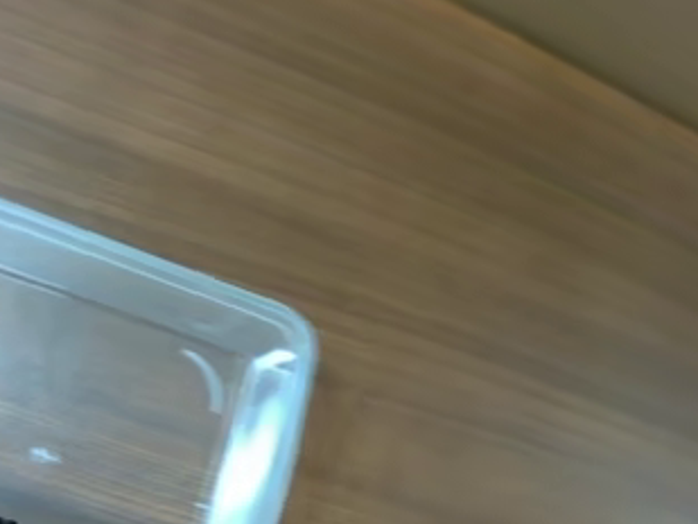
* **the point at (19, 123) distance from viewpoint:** 40.8cm.
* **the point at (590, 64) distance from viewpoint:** 53.5cm.
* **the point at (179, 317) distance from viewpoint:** 40.8cm.
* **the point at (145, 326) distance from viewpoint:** 40.1cm.
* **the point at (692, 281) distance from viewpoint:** 52.3cm.
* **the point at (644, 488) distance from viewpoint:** 47.0cm.
